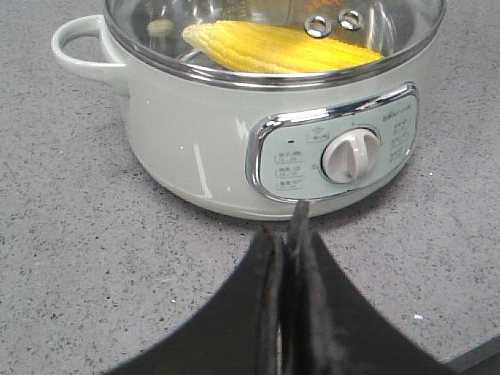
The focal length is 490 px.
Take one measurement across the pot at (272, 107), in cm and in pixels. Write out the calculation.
Actual size ≈ 21.1 cm
Edge pixels: (90, 79), (421, 79)
Size in the image = 421 - 90 = 331 px
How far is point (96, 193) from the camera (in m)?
0.388
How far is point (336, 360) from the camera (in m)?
0.061
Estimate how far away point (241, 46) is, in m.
0.387
